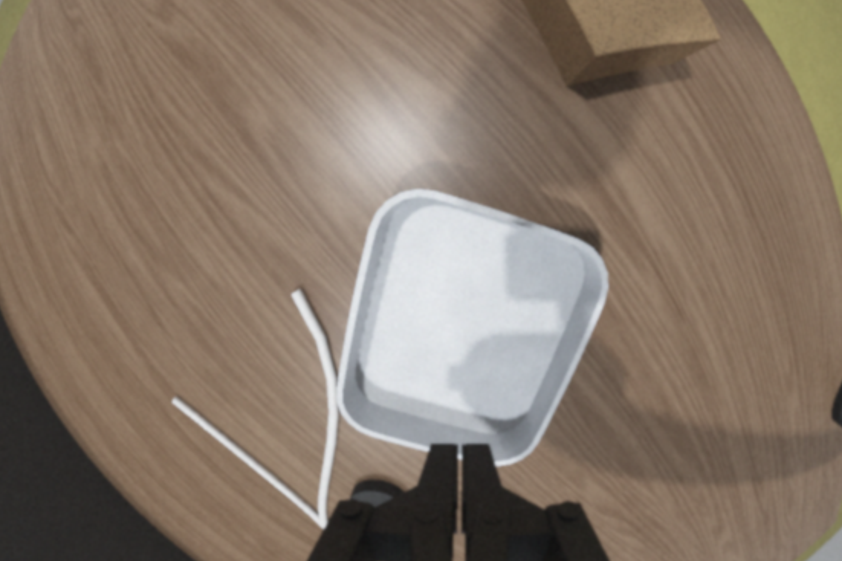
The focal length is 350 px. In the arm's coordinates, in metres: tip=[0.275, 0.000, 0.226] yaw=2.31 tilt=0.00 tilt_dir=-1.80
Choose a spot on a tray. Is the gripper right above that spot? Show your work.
Tray: pixel (465, 324)
Where the gripper would land: (462, 309)
Gap right in the image: about 0.001 m
Gap up in the image: about -0.009 m
Image right, in the arm's axes = (cos(yaw), sin(yaw)) = (cos(2.31), sin(2.31)) = (-0.674, 0.739)
Image up, in the arm's axes = (-sin(yaw), cos(yaw)) = (-0.739, -0.674)
Move = gap right * image right + gap up * image up = 0.001 * (-0.674, 0.739) + (-0.009) * (-0.739, -0.674) = (0.006, 0.007) m
Goal = tip + move = (0.275, 0.000) + (0.006, 0.007) = (0.281, 0.007) m
Distance to move = sqrt(0.006^2 + 0.007^2) = 0.009 m
Lined up (within 0.02 m)? 0.009 < 0.02, so yes
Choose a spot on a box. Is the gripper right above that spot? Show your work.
Box: pixel (610, 11)
Where the gripper would land: (462, 309)
Gap right in the image: about 0.064 m
Gap up in the image: about 0.161 m
Image right, in the arm's axes = (cos(yaw), sin(yaw)) = (cos(2.31), sin(2.31)) = (-0.674, 0.739)
Image up, in the arm's axes = (-sin(yaw), cos(yaw)) = (-0.739, -0.674)
Move = gap right * image right + gap up * image up = 0.064 * (-0.674, 0.739) + 0.161 * (-0.739, -0.674) = (-0.162, -0.061) m
Goal = tip + move = (0.275, 0.000) + (-0.162, -0.061) = (0.113, -0.061) m
Distance to move = sqrt((-0.162)^2 + (-0.061)^2) = 0.173 m
Lined up (within 0.02 m)? 0.173 >= 0.02, so no
